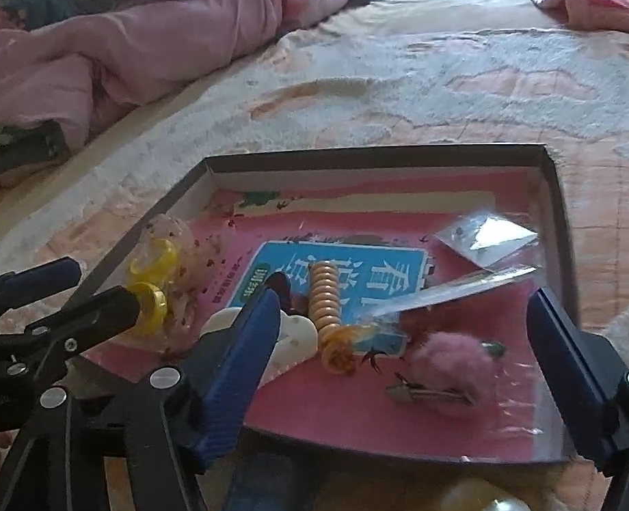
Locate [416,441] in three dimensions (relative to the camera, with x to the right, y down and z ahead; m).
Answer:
(0.041, 0.085, 0.172)

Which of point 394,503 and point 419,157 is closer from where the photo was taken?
point 394,503

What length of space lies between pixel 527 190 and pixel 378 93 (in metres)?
0.271

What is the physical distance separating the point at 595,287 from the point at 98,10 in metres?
1.534

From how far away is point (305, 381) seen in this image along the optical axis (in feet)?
0.701

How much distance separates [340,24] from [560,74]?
0.591m

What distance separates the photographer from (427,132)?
1.266 feet

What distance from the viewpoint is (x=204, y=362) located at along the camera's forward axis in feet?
0.305

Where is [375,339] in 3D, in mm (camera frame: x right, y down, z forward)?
(31, 46, 221)

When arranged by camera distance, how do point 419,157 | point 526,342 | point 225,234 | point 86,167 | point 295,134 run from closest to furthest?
point 526,342 < point 419,157 < point 225,234 < point 295,134 < point 86,167

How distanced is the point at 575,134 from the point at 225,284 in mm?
326

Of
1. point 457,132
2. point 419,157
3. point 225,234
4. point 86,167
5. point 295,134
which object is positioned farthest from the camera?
point 86,167

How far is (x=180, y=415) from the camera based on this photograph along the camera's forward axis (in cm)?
8.0

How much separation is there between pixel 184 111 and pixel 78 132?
22.6 cm

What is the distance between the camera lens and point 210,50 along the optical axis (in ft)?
2.415

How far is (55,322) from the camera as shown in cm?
14.1

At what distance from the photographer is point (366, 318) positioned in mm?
214

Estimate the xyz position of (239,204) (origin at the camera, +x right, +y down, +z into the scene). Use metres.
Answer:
(-0.068, -0.044, 0.371)

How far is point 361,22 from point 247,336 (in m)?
0.914

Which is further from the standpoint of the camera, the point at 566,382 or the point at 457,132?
the point at 457,132

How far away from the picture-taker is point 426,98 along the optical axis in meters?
0.445

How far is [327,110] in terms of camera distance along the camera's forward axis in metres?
0.486

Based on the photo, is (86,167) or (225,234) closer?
(225,234)
